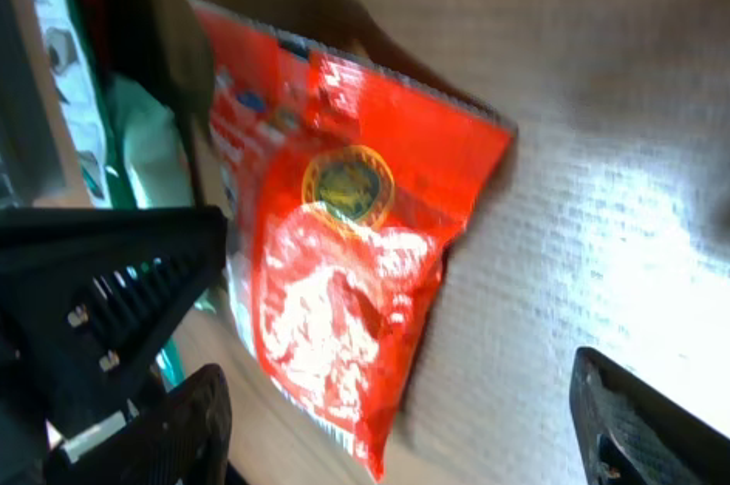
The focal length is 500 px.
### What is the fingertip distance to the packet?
Right now, the packet is 7.8 centimetres from the gripper tips.

